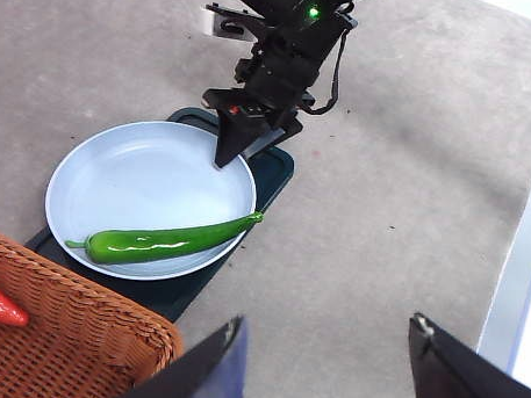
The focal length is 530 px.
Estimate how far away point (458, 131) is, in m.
0.691
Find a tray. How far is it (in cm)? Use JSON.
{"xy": [277, 169], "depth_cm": 60.6}
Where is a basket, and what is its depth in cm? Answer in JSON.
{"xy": [52, 341], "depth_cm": 45.0}
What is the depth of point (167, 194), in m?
0.565
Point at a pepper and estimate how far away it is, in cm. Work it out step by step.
Position in the image: (165, 244)
Opposite edges: (86, 251), (245, 231)
Size in pixels = √((245 - 86)² + (251 - 231)²) = 160 px
Actual size ≈ 14.8 cm
Depth = focal length × actual size / size in pixels = 530 × 14.8 / 160 = 49.0 cm
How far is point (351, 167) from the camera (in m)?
0.630
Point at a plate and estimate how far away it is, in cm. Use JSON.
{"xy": [145, 167], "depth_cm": 58.1}
